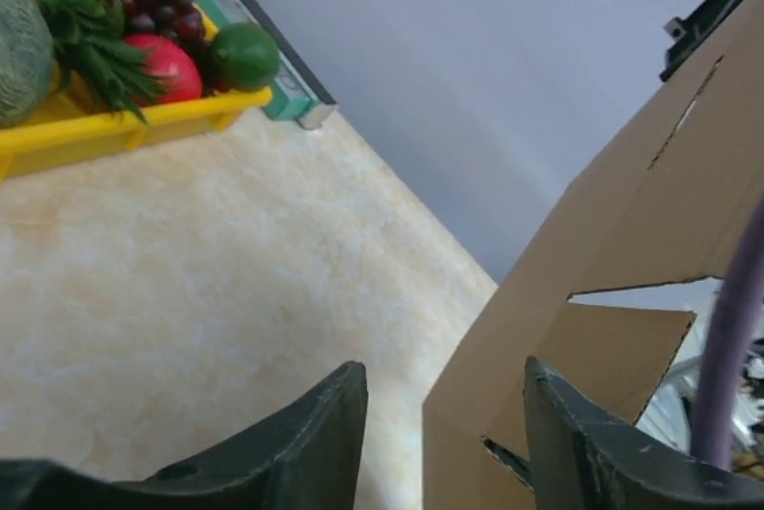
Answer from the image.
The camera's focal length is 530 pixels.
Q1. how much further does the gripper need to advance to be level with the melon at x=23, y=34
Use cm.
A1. 25.8

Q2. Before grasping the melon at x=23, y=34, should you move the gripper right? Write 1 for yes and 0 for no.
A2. 0

